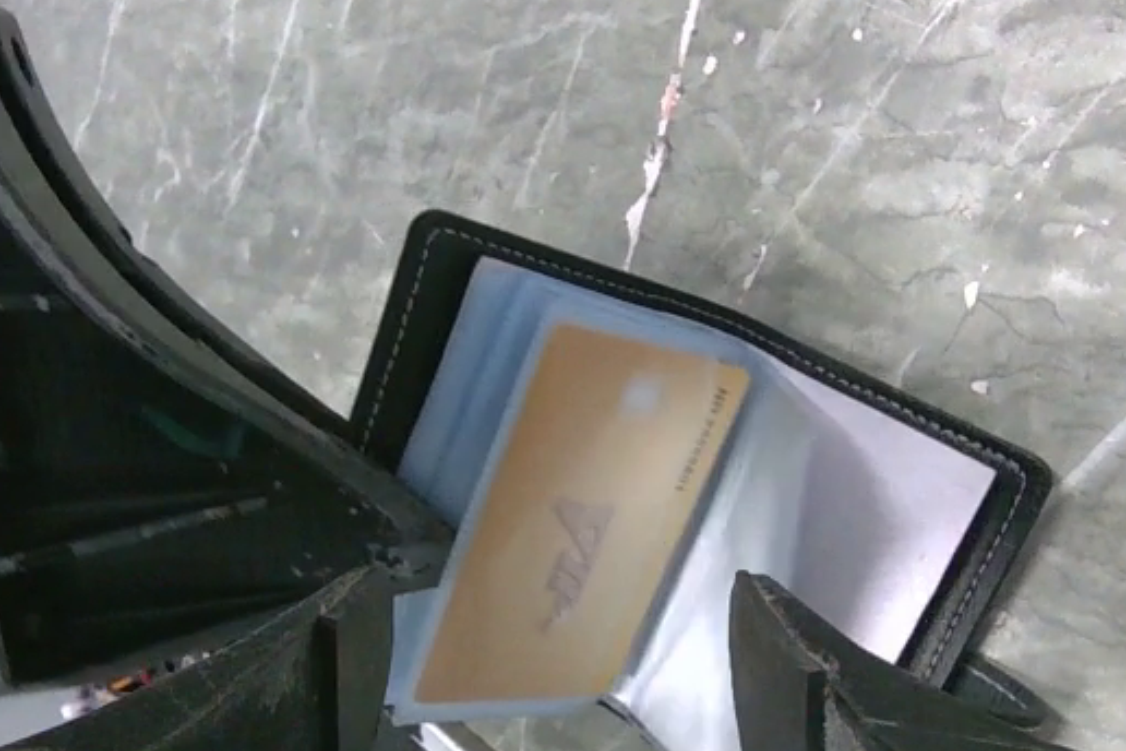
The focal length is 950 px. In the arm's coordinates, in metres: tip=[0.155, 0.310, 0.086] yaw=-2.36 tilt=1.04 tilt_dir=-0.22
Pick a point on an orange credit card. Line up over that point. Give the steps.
Orange credit card: pixel (627, 415)
Spot straight below the gripper: (808, 549)
Offset right in the image ≈ -0.018 m
Offset up in the image ≈ 0.029 m
Image right, in the arm's axes = (cos(yaw), sin(yaw)) = (cos(-2.36), sin(-2.36)) = (-0.710, -0.704)
Image up, in the arm's axes = (-sin(yaw), cos(yaw)) = (0.704, -0.710)
Move = offset right * image right + offset up * image up = -0.018 * (-0.710, -0.704) + 0.029 * (0.704, -0.710) = (0.033, -0.008) m
Goal = tip + move = (0.155, 0.310) + (0.033, -0.008) = (0.188, 0.302) m
Distance to move = sqrt(0.033^2 + (-0.008)^2) = 0.034 m
Already lined up (within 0.02 m)? 0.034 >= 0.02, so no
